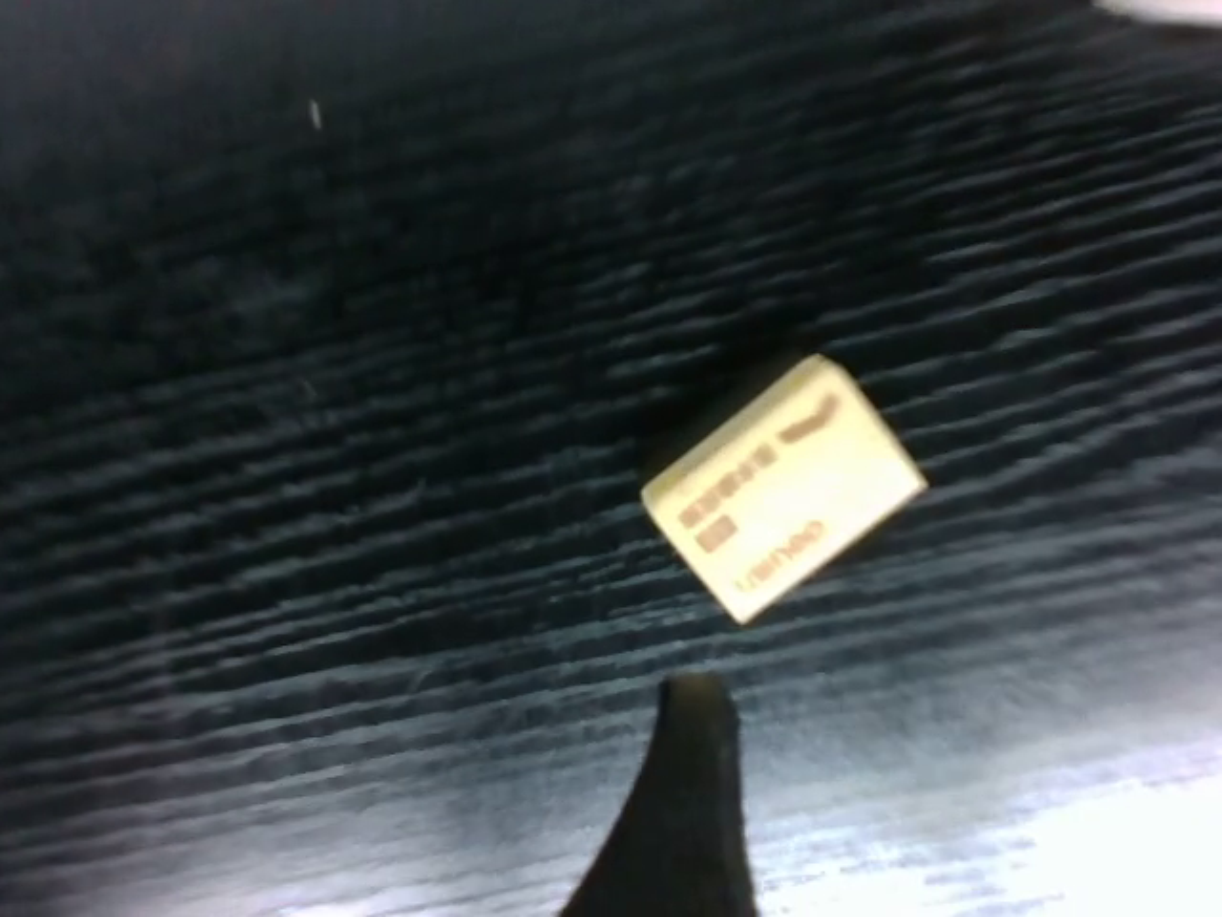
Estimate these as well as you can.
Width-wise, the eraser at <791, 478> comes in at 34 mm.
